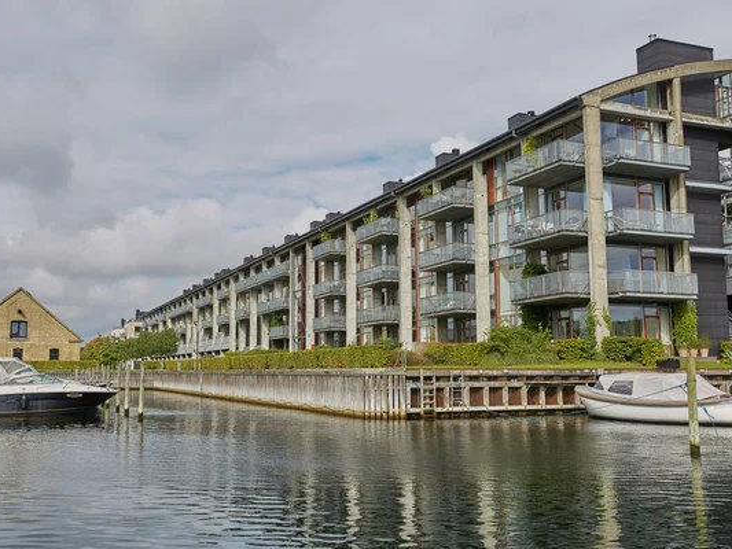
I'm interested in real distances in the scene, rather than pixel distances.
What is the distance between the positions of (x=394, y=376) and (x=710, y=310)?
769 inches

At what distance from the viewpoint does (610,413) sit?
29.9 meters

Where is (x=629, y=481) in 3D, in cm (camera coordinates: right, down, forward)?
(537, 421, 1594)

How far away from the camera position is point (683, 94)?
139ft

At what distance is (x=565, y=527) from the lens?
1178cm

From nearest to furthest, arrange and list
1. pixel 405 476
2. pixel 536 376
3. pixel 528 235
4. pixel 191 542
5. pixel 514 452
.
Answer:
pixel 191 542, pixel 405 476, pixel 514 452, pixel 536 376, pixel 528 235

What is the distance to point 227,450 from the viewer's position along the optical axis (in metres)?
22.3

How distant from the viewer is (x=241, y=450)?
2224 cm

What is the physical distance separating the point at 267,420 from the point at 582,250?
18.2 metres

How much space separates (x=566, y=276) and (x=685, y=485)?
22932 millimetres

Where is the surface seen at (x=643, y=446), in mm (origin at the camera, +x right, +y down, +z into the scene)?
(7755, 4820, 21884)

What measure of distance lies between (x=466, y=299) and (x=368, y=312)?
12.6m

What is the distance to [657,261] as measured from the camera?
4038cm

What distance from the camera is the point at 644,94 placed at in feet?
135

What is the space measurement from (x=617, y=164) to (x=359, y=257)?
93.7ft

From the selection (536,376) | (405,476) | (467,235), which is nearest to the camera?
(405,476)

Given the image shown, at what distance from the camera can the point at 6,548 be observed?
10.7 m

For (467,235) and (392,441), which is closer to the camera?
(392,441)

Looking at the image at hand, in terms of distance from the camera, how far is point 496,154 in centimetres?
4520

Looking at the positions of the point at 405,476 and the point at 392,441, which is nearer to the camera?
the point at 405,476

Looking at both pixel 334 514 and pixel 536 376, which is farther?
pixel 536 376

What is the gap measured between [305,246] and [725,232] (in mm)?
40519

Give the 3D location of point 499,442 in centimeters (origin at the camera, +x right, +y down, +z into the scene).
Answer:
(390, 493, 2288)
